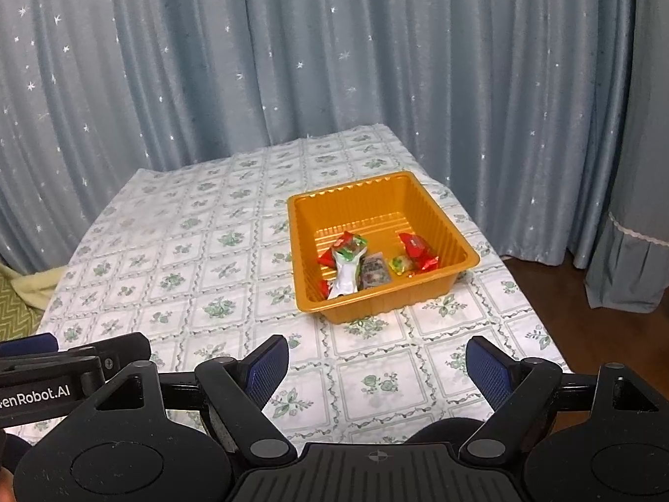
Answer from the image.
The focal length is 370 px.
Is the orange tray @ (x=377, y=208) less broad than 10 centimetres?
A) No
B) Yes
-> A
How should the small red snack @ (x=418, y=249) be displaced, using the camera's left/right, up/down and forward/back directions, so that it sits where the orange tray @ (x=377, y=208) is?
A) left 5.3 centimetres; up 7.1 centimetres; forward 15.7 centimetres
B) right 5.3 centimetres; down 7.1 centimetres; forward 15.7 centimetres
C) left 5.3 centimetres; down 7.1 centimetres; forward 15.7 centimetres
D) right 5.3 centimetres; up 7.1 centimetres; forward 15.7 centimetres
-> A
